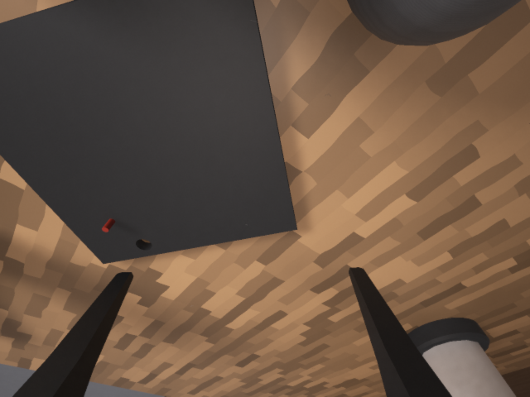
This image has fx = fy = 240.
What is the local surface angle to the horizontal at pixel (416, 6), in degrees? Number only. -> 50
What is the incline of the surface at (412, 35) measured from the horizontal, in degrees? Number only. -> 68
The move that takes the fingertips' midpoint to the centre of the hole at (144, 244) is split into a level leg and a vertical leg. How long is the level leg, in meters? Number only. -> 0.090
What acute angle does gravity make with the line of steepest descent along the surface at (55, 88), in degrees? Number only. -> 90
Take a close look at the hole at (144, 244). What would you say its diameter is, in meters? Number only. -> 0.012
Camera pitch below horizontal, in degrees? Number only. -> 55
